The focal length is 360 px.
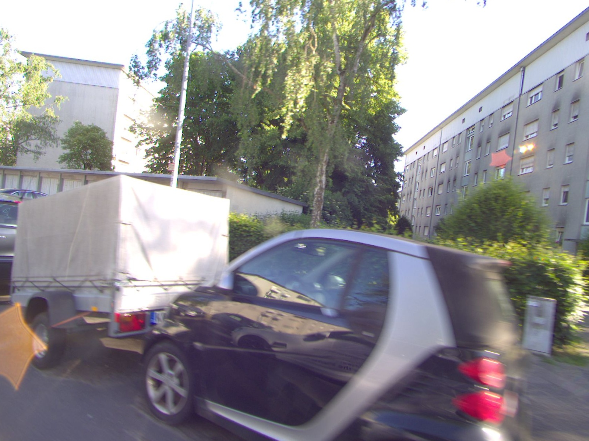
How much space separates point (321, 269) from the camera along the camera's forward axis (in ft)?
11.5

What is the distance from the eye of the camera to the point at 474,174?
1438 inches

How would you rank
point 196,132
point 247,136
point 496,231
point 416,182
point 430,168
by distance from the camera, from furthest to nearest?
1. point 416,182
2. point 430,168
3. point 196,132
4. point 247,136
5. point 496,231

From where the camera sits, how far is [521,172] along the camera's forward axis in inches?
1115

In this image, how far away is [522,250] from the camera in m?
5.46

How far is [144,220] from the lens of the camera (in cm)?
329

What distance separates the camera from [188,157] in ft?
108

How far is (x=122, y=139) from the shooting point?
148 feet

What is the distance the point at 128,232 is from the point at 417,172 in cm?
5996

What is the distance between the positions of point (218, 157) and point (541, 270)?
31.6 meters

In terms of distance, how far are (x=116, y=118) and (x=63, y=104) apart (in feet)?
20.3

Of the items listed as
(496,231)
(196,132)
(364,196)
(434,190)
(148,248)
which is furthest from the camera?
(434,190)

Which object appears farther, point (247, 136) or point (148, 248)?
point (247, 136)

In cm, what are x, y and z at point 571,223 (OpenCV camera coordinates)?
(1735, 17, 2180)

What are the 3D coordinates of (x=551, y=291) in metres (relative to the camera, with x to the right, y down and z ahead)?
(3.78, 1.00, 5.11)

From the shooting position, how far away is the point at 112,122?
43442mm

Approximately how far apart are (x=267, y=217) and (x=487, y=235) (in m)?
11.5

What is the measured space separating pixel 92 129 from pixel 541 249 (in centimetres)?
3892

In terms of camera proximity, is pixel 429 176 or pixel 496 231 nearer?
pixel 496 231

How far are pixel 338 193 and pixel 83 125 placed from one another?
90.5 ft

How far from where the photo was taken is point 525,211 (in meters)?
6.33

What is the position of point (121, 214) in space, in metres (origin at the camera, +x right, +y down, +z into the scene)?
(-1.43, -0.05, 3.11)

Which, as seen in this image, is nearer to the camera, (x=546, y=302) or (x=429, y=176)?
(x=546, y=302)
